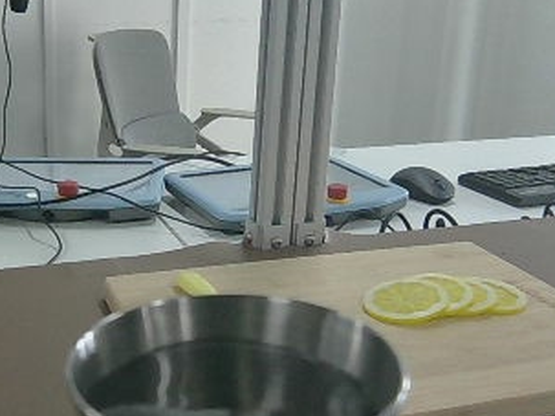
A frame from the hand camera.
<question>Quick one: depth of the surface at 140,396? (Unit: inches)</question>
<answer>Looks like 7.4 in.</answer>
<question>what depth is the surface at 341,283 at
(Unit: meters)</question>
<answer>About 0.657 m.</answer>
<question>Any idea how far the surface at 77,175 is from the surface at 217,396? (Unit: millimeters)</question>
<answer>Somewhere around 1057 mm.</answer>
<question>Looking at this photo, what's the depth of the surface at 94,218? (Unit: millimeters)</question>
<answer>Approximately 1121 mm.</answer>
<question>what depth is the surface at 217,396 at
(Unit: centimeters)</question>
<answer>Estimated at 19.6 cm.</answer>
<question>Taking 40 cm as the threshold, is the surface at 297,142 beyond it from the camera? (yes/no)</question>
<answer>Yes.</answer>
